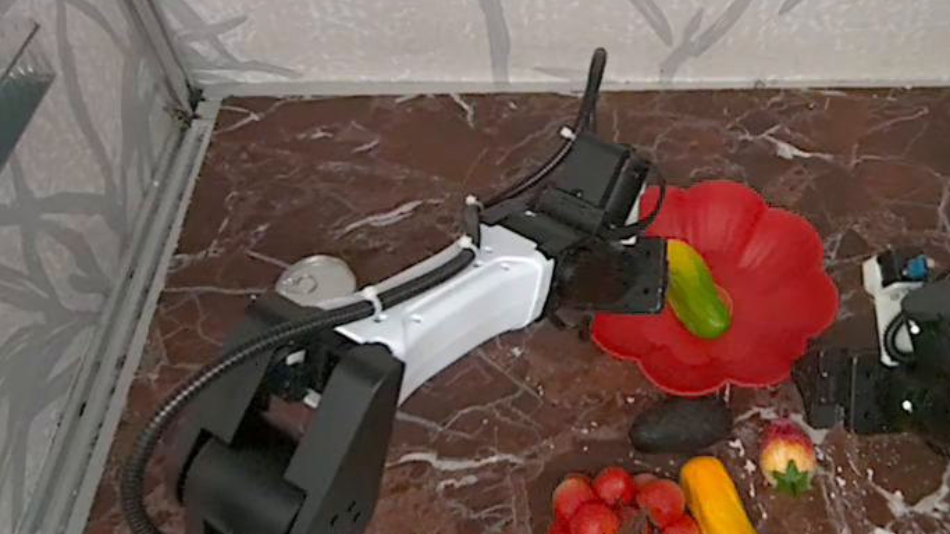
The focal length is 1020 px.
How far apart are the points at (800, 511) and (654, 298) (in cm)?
23.9
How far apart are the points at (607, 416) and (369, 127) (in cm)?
46.9
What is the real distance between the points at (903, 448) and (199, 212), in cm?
78.0
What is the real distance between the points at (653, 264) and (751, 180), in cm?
31.2
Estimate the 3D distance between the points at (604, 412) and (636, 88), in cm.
44.6
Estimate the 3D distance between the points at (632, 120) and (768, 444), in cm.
45.0
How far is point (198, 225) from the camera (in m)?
1.114
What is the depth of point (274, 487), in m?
0.512
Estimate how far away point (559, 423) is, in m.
0.964
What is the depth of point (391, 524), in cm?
90.6
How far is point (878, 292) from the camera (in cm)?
83.1
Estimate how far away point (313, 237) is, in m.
1.107
